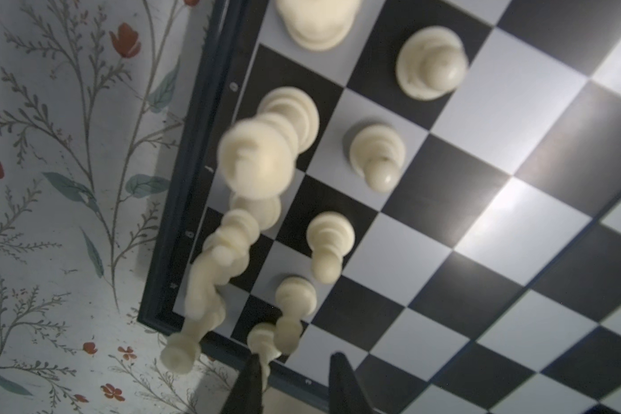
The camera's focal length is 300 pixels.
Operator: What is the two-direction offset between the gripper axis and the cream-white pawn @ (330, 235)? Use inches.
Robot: Move 0.5 inches to the right and 1.4 inches up.
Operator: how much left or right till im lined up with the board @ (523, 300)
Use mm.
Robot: My estimate is 80 millimetres to the right.
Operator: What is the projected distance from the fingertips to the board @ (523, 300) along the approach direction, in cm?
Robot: 1.5 centimetres in the pointing direction.
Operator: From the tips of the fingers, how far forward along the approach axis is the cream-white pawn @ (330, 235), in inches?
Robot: The cream-white pawn @ (330, 235) is 0.8 inches ahead.
